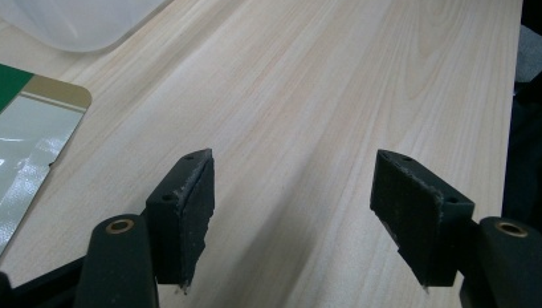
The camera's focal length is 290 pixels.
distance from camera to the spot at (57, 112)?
13cm
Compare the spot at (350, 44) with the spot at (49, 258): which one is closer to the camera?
the spot at (49, 258)
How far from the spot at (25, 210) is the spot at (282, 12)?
17cm
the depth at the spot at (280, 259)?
12cm
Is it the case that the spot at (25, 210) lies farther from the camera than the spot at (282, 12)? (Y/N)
N
